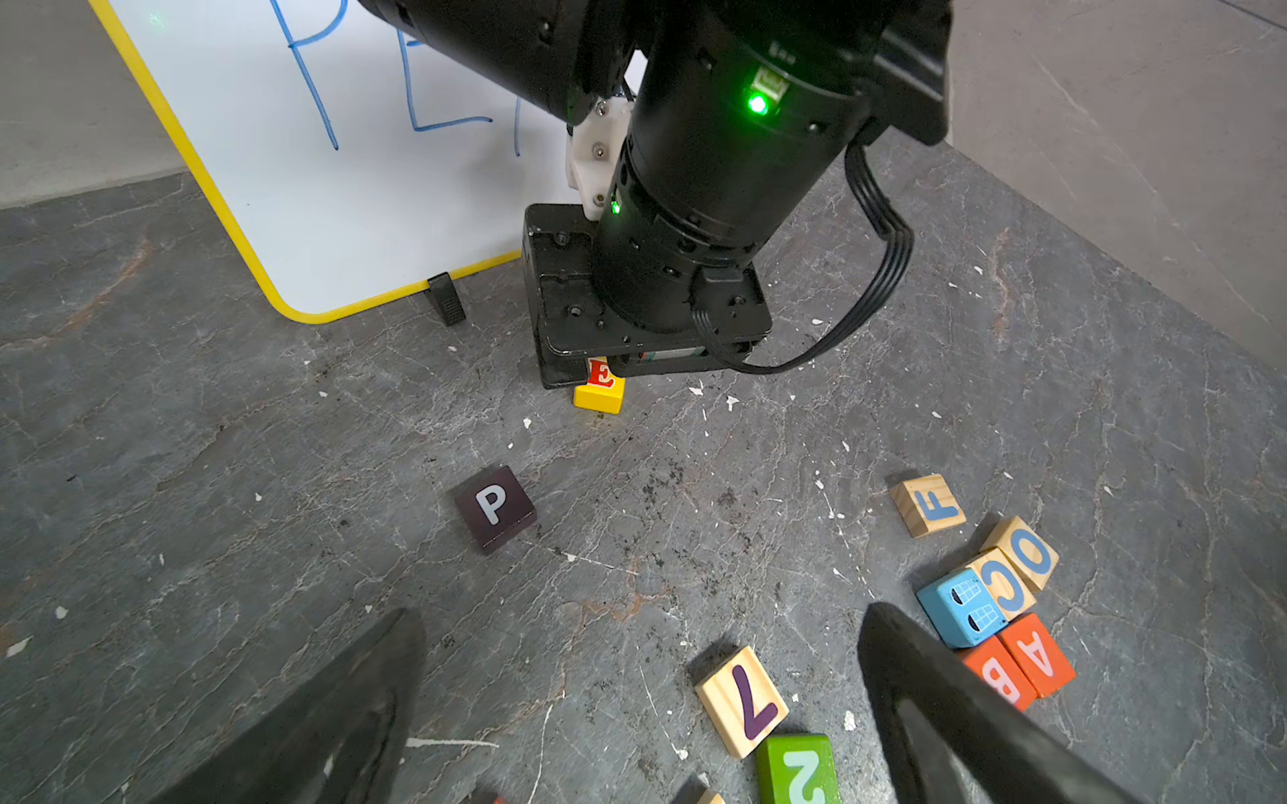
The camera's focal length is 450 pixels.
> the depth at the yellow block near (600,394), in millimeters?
That's 267 mm.
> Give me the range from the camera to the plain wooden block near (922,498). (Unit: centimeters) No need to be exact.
Roughly 27 cm.
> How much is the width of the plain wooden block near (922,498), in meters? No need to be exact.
roughly 0.03 m
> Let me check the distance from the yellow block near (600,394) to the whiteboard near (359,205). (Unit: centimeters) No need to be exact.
~16 cm
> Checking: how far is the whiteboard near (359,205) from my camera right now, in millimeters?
Roughly 245 mm.
